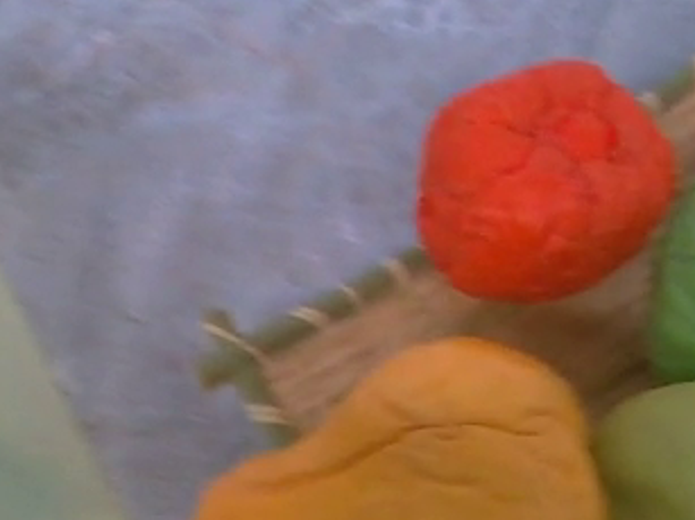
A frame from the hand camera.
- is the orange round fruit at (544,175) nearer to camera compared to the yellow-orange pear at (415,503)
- No
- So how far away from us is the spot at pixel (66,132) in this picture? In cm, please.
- 31.5 cm
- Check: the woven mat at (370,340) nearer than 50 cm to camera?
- Yes
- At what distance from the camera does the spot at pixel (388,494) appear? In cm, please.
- 16.9 cm
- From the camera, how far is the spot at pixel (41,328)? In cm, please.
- 26.8 cm
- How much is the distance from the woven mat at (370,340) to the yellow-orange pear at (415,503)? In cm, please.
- 8.6 cm
